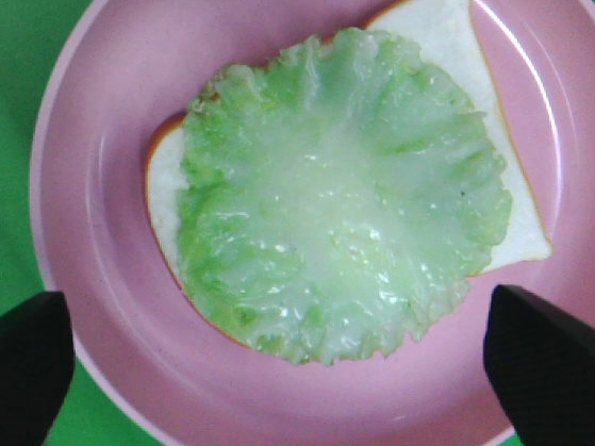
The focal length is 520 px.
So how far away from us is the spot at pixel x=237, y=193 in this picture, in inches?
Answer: It's roughly 6.8 inches from the lens.
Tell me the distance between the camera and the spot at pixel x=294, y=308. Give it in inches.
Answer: 7.4 inches, roughly.
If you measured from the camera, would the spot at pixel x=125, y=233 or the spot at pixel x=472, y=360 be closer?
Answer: Going with the spot at pixel x=125, y=233.
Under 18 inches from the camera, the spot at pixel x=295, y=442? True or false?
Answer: true
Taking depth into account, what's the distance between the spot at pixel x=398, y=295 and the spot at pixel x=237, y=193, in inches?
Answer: 2.7 inches or so.
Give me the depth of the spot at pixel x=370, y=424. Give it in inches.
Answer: Its depth is about 8.4 inches.
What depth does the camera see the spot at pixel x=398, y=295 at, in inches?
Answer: About 7.5 inches from the camera.
